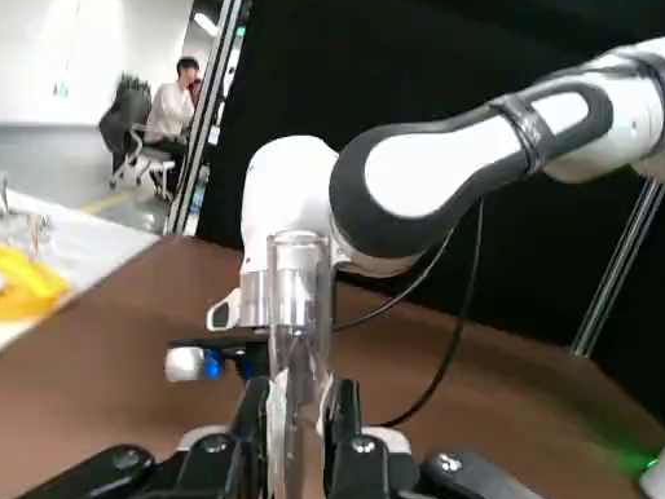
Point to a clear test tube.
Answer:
(298, 299)

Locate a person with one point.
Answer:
(174, 106)

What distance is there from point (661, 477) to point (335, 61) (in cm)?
105.1

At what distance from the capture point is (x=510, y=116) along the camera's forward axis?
400mm

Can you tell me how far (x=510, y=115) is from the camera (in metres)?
0.40

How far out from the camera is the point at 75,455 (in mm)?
502

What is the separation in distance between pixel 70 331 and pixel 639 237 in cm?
132.1

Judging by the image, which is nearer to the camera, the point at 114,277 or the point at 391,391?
the point at 391,391

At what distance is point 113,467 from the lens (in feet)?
0.33

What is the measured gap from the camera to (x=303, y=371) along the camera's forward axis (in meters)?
0.14

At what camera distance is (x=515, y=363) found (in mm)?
1100

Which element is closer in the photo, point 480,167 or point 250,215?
point 480,167

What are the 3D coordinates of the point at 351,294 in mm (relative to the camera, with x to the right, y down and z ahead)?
(47, 111, 1260)

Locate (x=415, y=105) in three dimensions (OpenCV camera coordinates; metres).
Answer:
(0.208, -0.360, 1.247)

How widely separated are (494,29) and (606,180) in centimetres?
48.0

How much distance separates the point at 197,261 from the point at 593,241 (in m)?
1.02

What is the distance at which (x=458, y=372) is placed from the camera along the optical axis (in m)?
0.97

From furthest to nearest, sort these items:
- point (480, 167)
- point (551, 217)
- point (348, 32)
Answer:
point (551, 217) → point (348, 32) → point (480, 167)

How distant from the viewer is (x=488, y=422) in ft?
2.66
